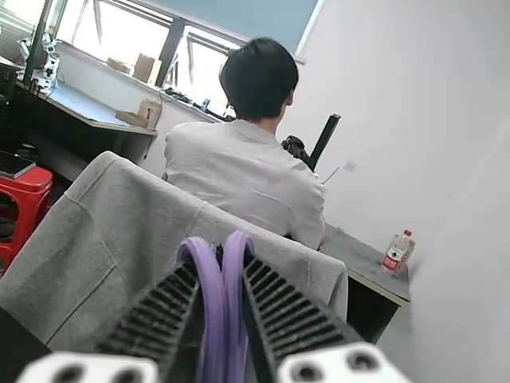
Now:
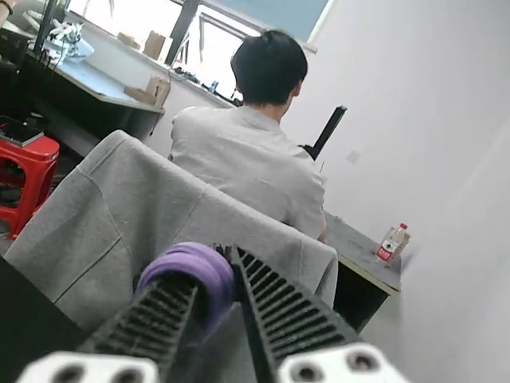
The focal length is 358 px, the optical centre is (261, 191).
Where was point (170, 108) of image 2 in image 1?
[163, 130]
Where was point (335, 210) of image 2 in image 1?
[336, 222]
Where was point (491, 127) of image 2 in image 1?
[487, 126]
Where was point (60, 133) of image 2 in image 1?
[53, 163]
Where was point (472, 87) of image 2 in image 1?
[464, 88]
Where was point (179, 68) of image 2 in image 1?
[170, 88]
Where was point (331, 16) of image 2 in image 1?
[317, 28]
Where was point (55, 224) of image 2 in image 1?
[44, 256]
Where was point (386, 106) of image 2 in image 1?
[380, 113]
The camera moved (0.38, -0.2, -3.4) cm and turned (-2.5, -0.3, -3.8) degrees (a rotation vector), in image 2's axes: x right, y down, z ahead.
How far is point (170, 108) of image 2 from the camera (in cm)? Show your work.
In image 1: (163, 130)
Lens distortion: small
Corrected for the turn = (163, 130) rotated by (2.5, 0.3, 3.8) degrees = (169, 108)
Shift in x = 169 − 170 = -1 px, too small to triangulate
Depth by eye ≈ 257.0 cm
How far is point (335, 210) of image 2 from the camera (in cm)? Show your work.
In image 1: (336, 222)
Lens distortion: small
Corrected for the turn = (336, 222) rotated by (2.5, 0.3, 3.8) degrees = (336, 211)
Shift in x = 336 − 335 = 1 px, too small to triangulate
Depth by eye ≈ 212.9 cm
